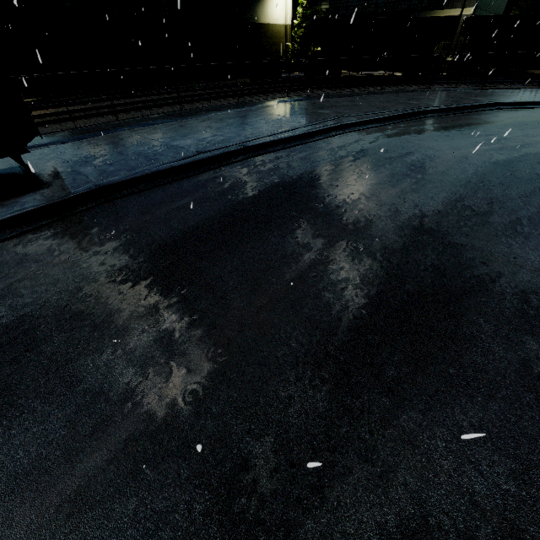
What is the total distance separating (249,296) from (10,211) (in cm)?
590

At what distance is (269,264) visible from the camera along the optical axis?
4785 millimetres

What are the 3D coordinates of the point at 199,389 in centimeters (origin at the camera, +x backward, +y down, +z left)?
(-306, 135, 80)

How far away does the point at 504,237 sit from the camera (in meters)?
5.29

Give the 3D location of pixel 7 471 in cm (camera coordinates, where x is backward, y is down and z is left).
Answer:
(-250, 186, 243)

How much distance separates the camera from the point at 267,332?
12.0ft

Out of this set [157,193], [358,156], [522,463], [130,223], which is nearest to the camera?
[522,463]

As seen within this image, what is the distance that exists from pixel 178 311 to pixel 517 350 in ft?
14.7

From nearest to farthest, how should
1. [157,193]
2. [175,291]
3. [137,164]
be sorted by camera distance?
[175,291] → [157,193] → [137,164]

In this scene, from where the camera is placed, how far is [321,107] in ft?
49.3

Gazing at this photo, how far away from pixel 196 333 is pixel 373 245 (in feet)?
11.8

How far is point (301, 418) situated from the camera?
280 cm

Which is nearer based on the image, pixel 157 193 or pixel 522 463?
pixel 522 463

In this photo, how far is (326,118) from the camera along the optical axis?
12.7 m

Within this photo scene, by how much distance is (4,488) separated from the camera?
2396 millimetres

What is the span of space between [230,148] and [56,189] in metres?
5.21

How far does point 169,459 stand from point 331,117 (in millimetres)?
14159

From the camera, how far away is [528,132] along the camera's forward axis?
1118 centimetres

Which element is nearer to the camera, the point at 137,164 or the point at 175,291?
the point at 175,291

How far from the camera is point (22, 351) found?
349cm

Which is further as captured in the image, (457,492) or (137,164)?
(137,164)

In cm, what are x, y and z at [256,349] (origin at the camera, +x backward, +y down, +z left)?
(-345, 102, 17)

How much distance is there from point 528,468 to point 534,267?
356cm
